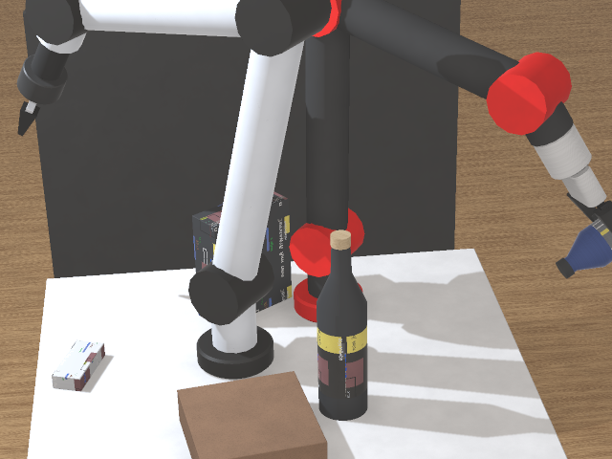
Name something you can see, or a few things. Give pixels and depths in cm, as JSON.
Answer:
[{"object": "bottle", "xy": [588, 250], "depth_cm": 216.6}]

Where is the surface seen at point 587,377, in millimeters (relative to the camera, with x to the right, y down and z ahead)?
(677, 355, 3502)

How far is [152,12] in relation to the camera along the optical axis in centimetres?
212.0

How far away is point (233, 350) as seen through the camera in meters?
2.340

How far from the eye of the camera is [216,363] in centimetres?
232.7

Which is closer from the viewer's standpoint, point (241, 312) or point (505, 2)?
point (241, 312)

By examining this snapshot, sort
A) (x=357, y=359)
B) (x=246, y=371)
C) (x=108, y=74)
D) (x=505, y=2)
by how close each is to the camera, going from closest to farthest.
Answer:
(x=357, y=359) → (x=246, y=371) → (x=108, y=74) → (x=505, y=2)

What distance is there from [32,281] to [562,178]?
218.9cm

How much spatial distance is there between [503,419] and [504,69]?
0.536m

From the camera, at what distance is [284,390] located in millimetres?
2204

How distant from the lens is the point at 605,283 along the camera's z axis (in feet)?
12.804

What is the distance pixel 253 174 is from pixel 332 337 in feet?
0.879

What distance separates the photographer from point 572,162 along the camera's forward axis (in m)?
2.107

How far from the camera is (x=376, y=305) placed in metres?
2.534

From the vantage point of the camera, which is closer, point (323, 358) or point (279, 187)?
point (323, 358)

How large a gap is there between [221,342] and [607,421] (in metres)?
1.322

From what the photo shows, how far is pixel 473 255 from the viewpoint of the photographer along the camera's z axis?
2686mm

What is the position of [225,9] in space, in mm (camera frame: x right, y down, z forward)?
(-114, -311, 2057)
